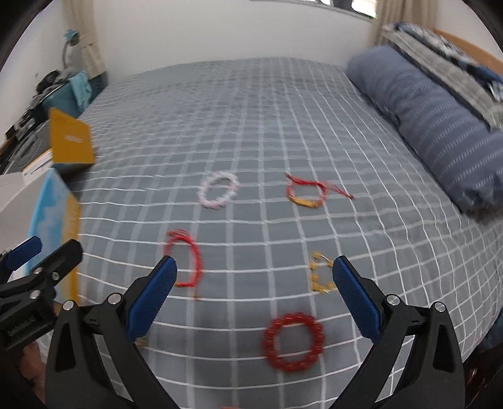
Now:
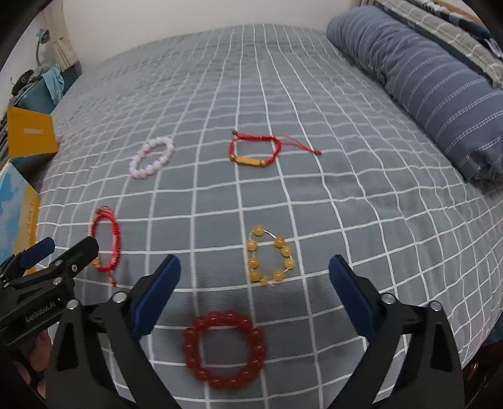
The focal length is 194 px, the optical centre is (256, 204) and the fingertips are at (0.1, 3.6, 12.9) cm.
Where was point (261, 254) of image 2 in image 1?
[319, 272]
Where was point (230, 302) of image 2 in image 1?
[299, 306]
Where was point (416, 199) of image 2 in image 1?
[420, 231]
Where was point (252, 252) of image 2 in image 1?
[314, 270]
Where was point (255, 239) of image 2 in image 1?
[315, 261]
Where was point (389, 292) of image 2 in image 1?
[394, 294]
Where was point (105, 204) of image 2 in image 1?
[179, 227]
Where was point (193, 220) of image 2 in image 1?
[268, 247]
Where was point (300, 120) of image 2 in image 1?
[335, 167]
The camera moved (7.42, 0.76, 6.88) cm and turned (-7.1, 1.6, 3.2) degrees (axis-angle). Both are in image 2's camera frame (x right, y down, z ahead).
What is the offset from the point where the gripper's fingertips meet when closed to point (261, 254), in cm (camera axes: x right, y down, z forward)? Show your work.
Match in image 1: (319, 272)
Lens distortion: too large to triangulate
Estimated depth: about 17.3 cm
Right of the camera = (x - centre x) * depth / focal length = (261 - 256) * 17.3 / 194 = 0.4 cm
Down from the camera = (y - centre y) * depth / focal length = (254 - 204) * 17.3 / 194 = 4.5 cm
Offset = (right, down, depth) - fingertips = (0.4, 4.5, 17.3) - (0.1, 3.6, 12.9) = (0.3, 0.9, 4.4) cm
Would the fingertips close on that exact spot? no
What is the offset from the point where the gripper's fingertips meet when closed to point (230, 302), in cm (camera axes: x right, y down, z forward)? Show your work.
Match in image 1: (299, 306)
Lens distortion: too large to triangulate
Estimated depth: about 15.2 cm
Right of the camera: about -2.3 cm
Down from the camera: about 8.5 cm
Offset = (right, down, depth) - fingertips = (-2.3, 8.5, 15.2) - (0.1, 3.6, 12.9) = (-2.4, 4.9, 2.3) cm
Would the fingertips close on that exact spot? no
